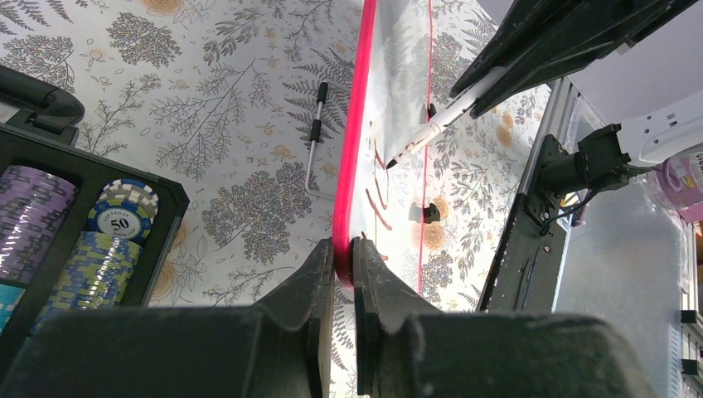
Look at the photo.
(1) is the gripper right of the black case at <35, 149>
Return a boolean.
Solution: true
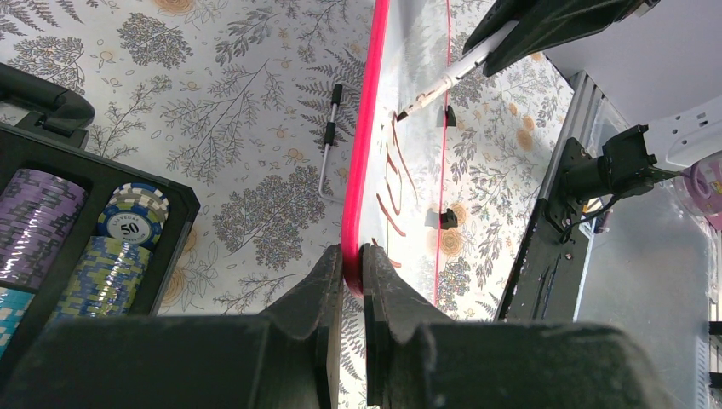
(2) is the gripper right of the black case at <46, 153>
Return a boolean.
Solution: true
